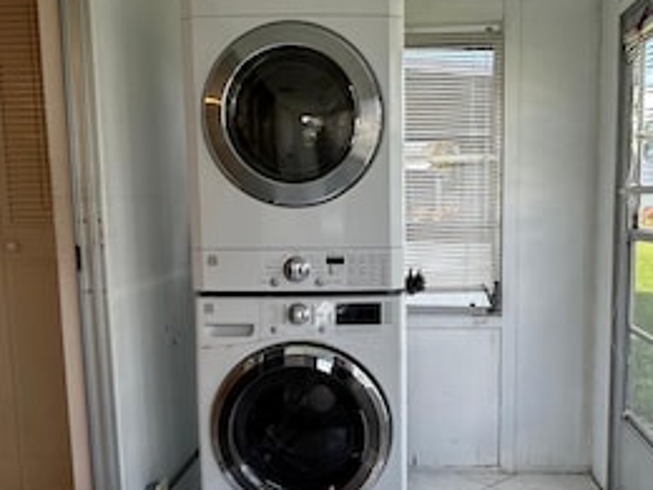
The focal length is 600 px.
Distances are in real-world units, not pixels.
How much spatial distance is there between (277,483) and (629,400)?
1450mm

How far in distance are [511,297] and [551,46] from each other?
3.71 feet

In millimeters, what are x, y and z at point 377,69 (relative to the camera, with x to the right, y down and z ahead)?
(179, -533, 1894)

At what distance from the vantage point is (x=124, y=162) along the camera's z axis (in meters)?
2.12

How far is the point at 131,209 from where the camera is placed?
2.17 meters

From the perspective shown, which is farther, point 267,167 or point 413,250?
point 413,250

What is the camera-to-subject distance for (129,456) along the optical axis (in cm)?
204

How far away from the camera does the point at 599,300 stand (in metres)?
2.54

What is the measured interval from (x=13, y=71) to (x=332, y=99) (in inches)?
49.0

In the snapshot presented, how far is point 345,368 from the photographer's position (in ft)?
6.39

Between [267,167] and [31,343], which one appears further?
[31,343]

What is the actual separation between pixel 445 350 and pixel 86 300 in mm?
1528

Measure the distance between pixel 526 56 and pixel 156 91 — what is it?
1.55 metres

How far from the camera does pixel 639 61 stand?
2238mm

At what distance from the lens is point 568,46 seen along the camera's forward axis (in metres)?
2.61

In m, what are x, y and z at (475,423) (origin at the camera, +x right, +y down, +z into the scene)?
(0.73, 0.86, 2.75)

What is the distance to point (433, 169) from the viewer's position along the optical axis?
2.75 m

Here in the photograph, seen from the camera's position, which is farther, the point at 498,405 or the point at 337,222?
the point at 498,405

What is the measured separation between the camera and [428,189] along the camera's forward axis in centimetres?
276

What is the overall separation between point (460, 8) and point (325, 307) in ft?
5.15

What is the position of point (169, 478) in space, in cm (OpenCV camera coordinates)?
(-57, 89, 233)
